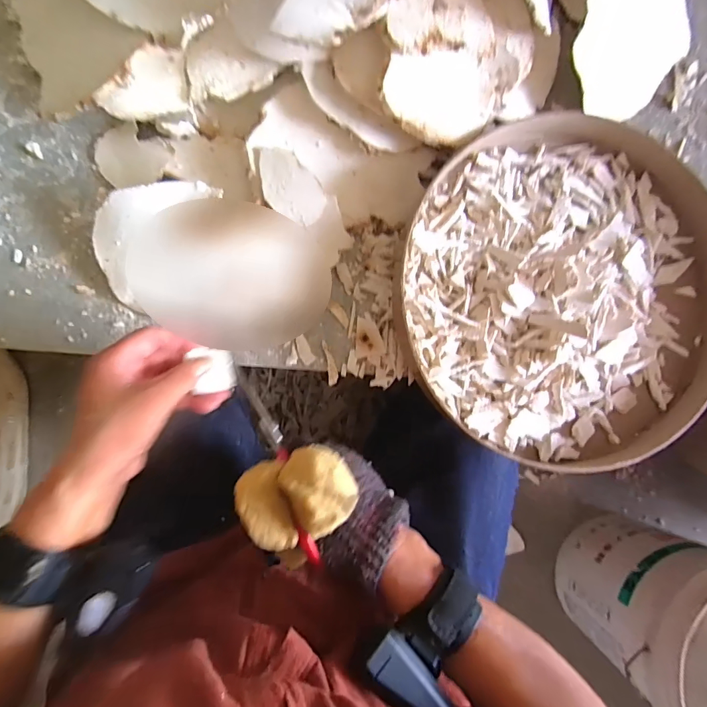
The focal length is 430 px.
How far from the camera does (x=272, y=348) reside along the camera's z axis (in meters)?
0.40

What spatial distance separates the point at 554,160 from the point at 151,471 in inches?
18.10

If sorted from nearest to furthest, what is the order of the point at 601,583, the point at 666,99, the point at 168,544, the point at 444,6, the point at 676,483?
the point at 444,6 → the point at 168,544 → the point at 666,99 → the point at 601,583 → the point at 676,483

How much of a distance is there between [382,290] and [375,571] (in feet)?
0.76

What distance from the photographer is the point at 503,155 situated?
1.318ft

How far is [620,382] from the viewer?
39.8cm

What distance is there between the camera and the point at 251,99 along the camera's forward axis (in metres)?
0.39

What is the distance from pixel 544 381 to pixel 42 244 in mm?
466

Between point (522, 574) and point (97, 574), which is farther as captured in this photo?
point (522, 574)

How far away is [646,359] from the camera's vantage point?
40.2cm

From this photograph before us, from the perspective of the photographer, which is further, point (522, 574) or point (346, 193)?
point (522, 574)

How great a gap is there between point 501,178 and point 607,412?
0.768 feet

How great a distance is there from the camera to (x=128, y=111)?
355mm

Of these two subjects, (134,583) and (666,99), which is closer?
(134,583)

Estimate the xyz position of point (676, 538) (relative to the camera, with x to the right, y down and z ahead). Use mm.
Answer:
(538, 308, 731)

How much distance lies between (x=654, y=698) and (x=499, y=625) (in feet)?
1.75

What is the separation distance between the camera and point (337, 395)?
634 millimetres

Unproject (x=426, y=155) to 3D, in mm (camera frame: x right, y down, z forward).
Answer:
(67, -181, 395)

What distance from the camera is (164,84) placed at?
0.35 metres

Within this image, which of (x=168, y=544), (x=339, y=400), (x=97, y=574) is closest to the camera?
(x=97, y=574)

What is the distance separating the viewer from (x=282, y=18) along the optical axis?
0.29 metres

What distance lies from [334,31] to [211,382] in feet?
0.90

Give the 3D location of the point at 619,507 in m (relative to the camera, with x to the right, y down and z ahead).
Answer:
(0.563, 0.325, 0.927)
